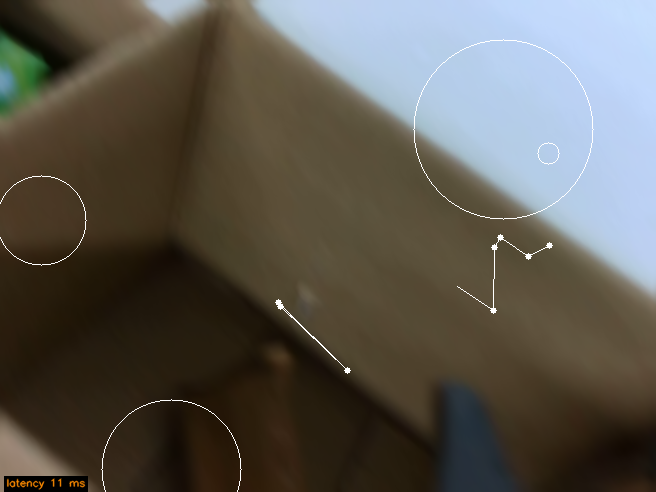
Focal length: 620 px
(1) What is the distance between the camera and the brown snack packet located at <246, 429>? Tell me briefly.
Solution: Roughly 35.4 cm from the viewpoint.
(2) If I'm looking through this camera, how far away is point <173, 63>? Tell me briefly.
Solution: Close to 25.0 cm.
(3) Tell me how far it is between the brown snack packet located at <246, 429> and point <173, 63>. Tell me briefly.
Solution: The distance is about 20.4 cm.
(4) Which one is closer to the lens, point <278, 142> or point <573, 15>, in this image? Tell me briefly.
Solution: The closer one is point <573, 15>.
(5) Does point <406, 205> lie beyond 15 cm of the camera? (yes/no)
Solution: yes
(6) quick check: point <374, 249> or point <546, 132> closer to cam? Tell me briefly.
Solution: Point <546, 132>, I think.
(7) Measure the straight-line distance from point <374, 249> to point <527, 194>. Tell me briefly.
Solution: Best guess: 7.1 cm.
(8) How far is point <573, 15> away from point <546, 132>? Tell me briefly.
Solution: They're about 4.4 cm apart.
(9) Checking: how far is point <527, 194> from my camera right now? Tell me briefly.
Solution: 25.8 cm, roughly.
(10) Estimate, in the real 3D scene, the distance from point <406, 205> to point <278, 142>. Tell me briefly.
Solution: 6.6 cm or so.
